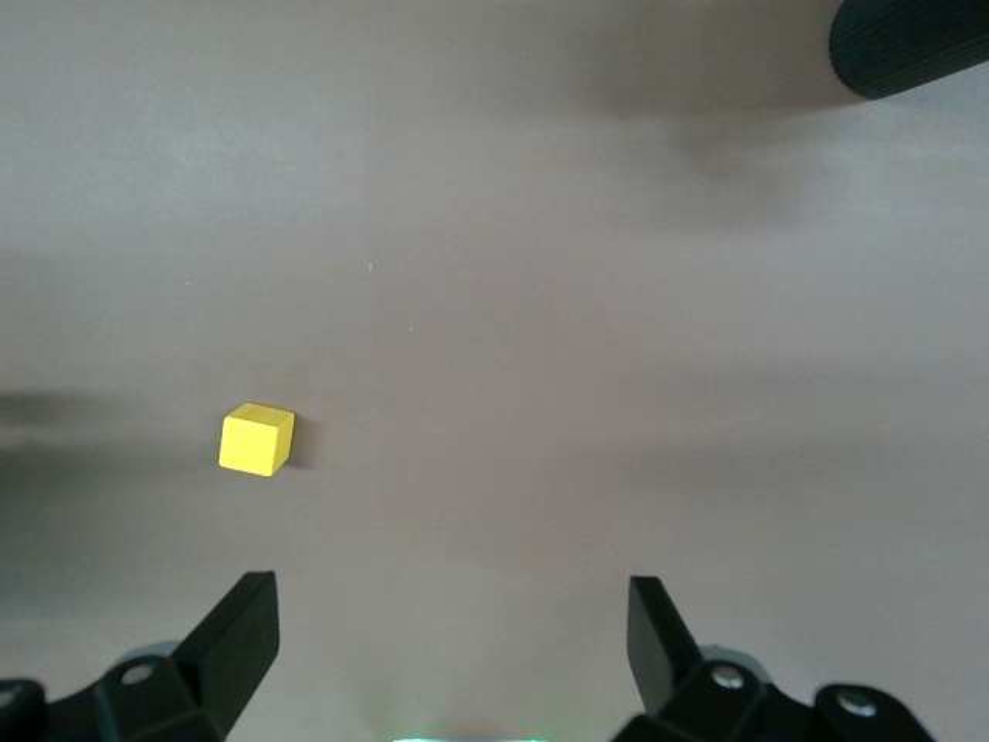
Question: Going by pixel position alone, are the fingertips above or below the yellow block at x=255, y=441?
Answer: Below.

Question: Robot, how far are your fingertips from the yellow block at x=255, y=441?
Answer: 429 millimetres.

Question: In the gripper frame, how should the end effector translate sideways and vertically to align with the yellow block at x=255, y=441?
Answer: 205 millimetres left, 45 millimetres down.

